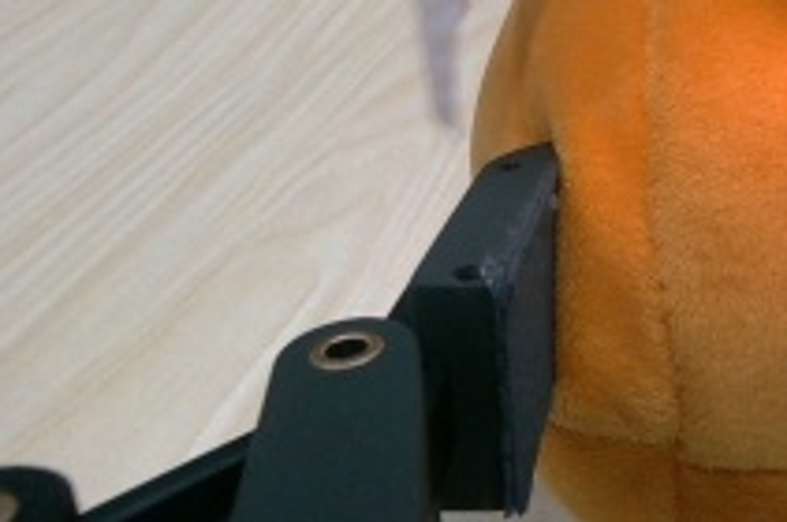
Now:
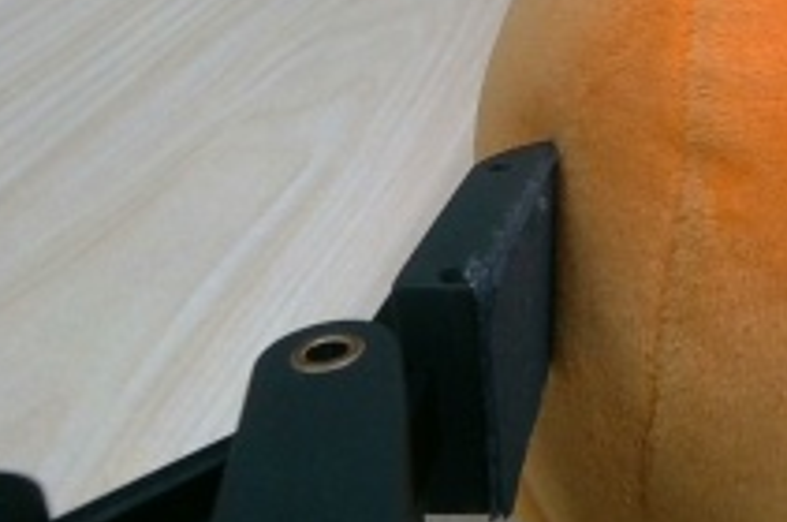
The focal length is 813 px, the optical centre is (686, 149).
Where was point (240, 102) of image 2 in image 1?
[255, 224]
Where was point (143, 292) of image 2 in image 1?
[160, 425]
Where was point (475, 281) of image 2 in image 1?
on the gripper
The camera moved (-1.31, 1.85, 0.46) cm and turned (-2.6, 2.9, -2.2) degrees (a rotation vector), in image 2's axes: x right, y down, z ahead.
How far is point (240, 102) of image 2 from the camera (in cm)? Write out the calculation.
Match in image 1: (255, 224)
Lens distortion: small
Without the rotation = (255, 224) rotated by (2.6, -2.9, 2.2) degrees = (200, 171)
Shift in y = 171 - 102 = 69 px
Pixels from centre = 171 - 149 = 22 px
Depth = (focal length × move down - pixels from centre × move ahead) / shift = (813 × 1.85 - 22 × 0.46) / 69 = (1504.05 - 10.12) / 69 = 1493.93 / 69 = 21.7 cm
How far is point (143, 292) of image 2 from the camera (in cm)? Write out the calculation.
Match in image 1: (160, 425)
Lens distortion: small
Without the rotation = (160, 425) rotated by (2.6, -2.9, 2.2) degrees = (98, 372)
Shift in y = 372 - 292 = 80 px
Pixels from centre = 372 - 149 = 223 px
Depth = (focal length × move down - pixels from centre × move ahead) / shift = (813 × 1.85 - 223 × 0.46) / 80 = (1504.05 - 102.58) / 80 = 1401.47 / 80 = 17.5 cm
